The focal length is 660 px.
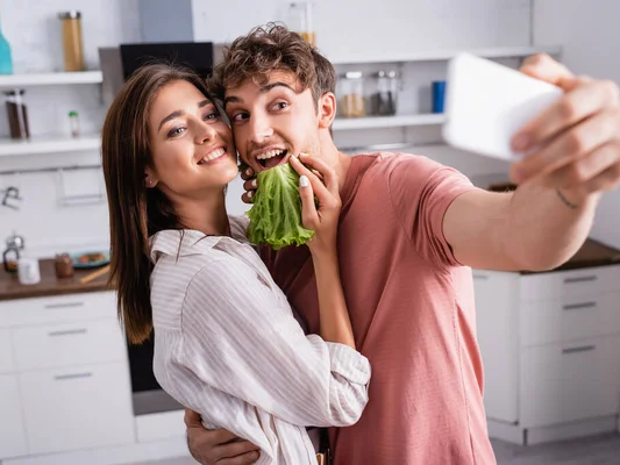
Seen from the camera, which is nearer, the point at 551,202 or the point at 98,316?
the point at 551,202

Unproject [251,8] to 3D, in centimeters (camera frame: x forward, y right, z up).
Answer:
(376, -33, 127)

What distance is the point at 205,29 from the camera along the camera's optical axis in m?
3.74

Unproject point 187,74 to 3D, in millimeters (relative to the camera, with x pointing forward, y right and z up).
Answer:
(1501, -276, 356)

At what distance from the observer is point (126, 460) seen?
11.5 feet

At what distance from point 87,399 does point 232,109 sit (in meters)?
2.40

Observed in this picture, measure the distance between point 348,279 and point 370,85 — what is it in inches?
110

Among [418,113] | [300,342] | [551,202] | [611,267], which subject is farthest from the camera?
[418,113]

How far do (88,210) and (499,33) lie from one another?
269 centimetres

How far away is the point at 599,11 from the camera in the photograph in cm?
341

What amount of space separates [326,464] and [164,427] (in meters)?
2.32

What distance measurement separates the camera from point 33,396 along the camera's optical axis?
3316mm

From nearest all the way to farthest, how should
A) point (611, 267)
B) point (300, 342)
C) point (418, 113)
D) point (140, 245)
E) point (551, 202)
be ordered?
point (551, 202)
point (300, 342)
point (140, 245)
point (611, 267)
point (418, 113)

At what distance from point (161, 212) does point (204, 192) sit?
0.14 m

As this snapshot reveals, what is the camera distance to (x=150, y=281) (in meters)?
1.46

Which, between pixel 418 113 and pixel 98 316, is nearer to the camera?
pixel 98 316

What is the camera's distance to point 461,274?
126 cm

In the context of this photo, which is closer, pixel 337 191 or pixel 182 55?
pixel 337 191

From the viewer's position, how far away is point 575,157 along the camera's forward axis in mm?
608

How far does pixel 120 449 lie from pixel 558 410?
2.29 metres

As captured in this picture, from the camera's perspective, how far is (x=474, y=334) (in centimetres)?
127

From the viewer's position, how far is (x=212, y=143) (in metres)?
1.43

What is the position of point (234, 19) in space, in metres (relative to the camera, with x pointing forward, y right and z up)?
(3.75, -0.43, 1.21)
